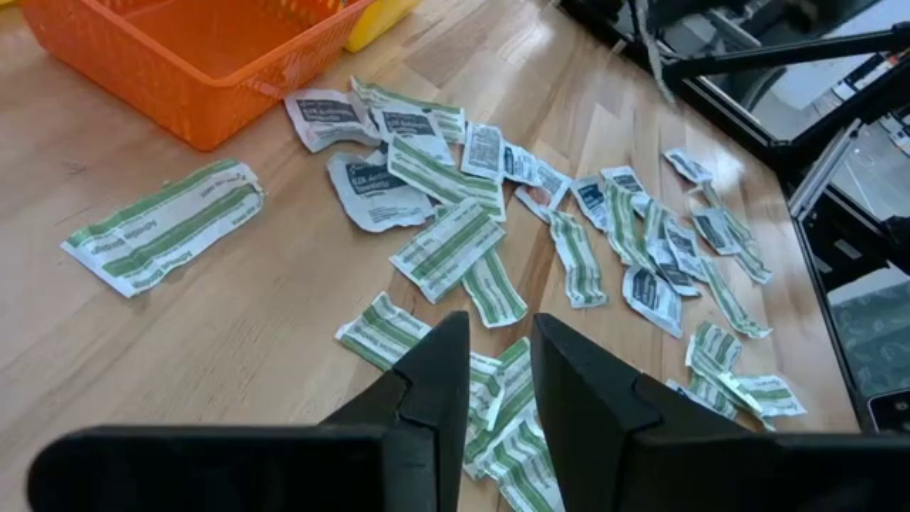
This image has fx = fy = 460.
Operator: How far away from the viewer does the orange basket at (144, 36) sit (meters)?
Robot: Somewhere near 0.181 meters.
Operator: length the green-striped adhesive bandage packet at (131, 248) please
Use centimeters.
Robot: Roughly 8.1 centimeters at its longest.
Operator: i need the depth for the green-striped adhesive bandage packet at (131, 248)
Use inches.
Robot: I'd say 7.6 inches.
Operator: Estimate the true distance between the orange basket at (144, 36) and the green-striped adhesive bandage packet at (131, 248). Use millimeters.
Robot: 86 millimeters
